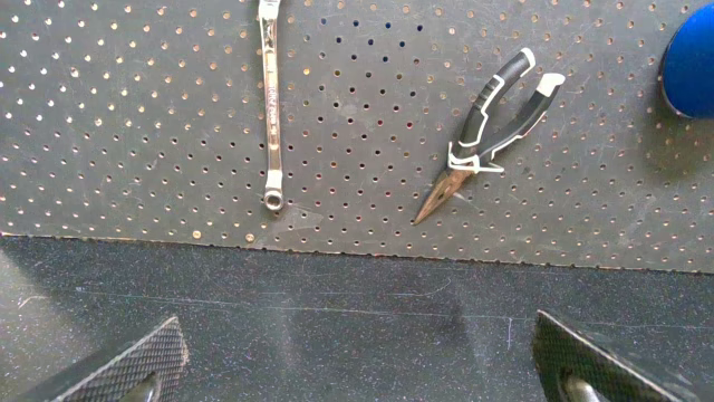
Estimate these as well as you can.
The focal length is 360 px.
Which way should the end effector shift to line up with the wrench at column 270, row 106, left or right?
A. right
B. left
B. left
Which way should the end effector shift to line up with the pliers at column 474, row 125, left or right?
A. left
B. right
B. right
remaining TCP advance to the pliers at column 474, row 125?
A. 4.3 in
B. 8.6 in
B. 8.6 in
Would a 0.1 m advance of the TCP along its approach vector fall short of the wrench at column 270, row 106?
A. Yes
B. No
A. Yes
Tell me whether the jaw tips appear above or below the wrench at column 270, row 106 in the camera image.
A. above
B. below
B. below
